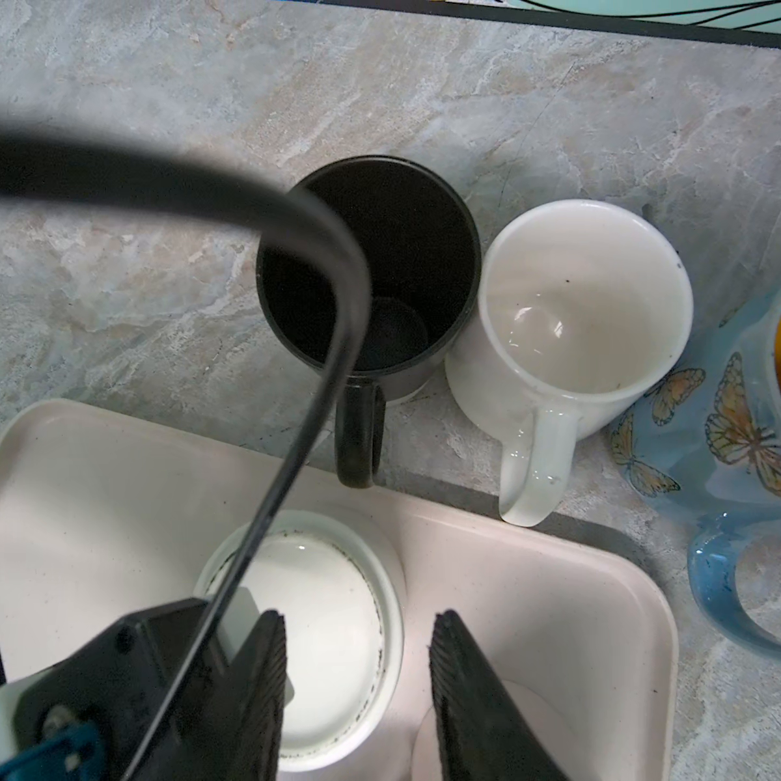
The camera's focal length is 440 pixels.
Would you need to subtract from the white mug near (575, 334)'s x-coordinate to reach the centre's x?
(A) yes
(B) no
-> A
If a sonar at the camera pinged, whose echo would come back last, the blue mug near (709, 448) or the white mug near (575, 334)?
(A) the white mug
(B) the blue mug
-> A
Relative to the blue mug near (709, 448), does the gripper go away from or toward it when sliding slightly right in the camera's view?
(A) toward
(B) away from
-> A
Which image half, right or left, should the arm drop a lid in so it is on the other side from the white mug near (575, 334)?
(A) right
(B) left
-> B
